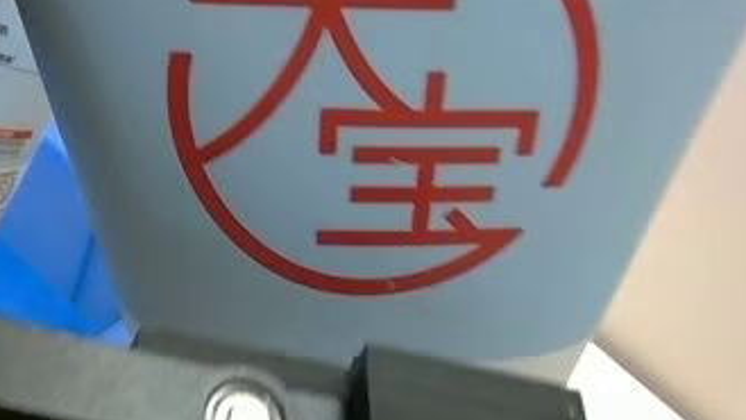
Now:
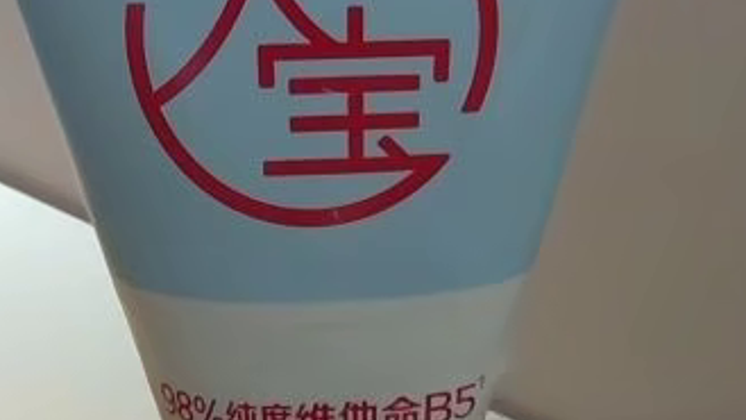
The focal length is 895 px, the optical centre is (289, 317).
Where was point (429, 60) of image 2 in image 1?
moved
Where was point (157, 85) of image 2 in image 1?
moved
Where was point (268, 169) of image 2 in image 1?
moved
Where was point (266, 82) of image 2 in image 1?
moved
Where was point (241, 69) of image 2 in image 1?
moved
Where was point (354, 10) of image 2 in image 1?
moved
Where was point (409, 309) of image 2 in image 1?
moved
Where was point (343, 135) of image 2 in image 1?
moved
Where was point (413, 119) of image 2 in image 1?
moved
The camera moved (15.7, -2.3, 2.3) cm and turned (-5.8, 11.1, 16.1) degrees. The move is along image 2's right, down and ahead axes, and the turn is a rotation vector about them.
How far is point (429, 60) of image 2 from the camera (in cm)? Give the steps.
In image 1: it moved, so can't triangulate
Depth ≈ 7.6 cm
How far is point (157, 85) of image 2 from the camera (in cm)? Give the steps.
In image 1: it moved, so can't triangulate
Depth ≈ 7.6 cm
